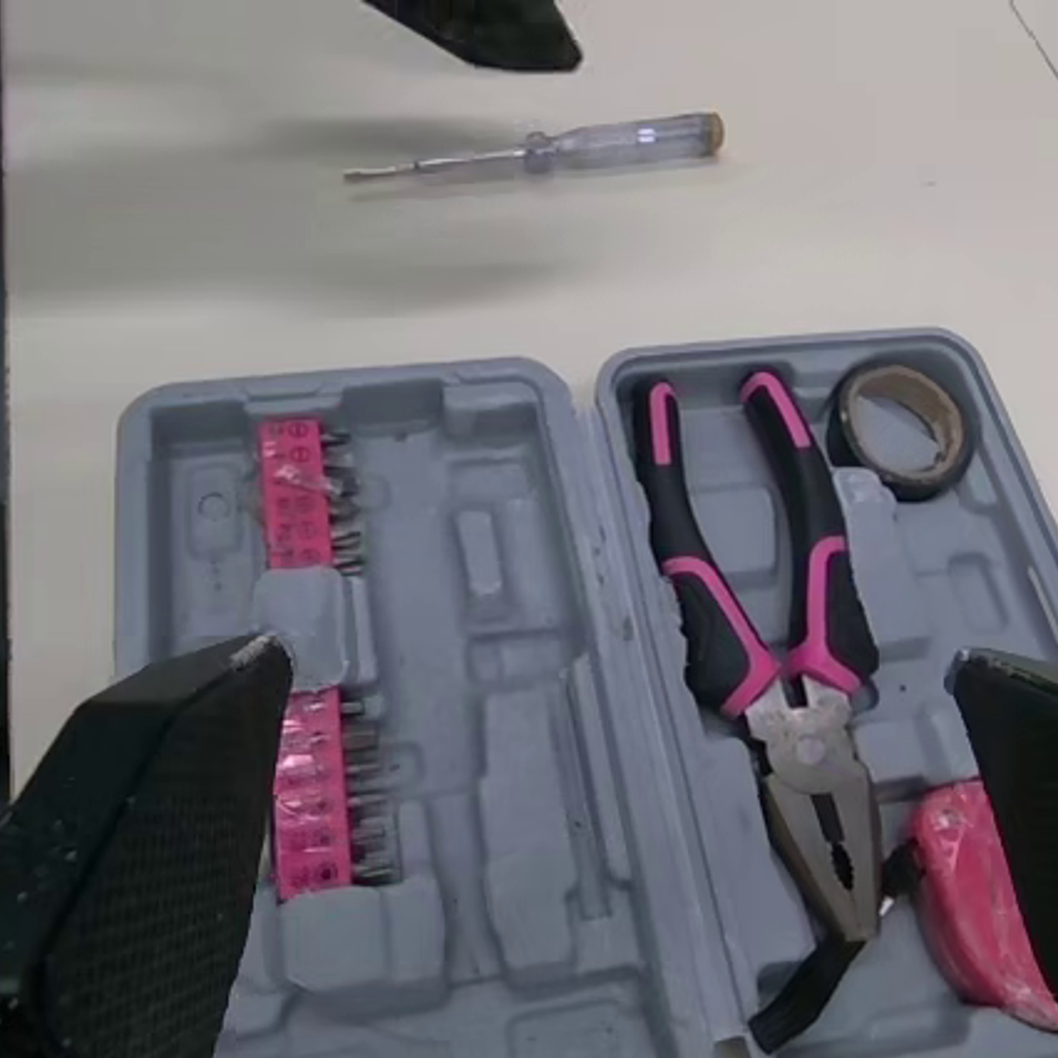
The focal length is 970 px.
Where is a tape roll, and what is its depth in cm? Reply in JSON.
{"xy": [905, 386], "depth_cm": 29.4}
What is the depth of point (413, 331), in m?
0.298
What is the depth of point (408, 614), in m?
0.248
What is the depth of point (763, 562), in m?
0.268
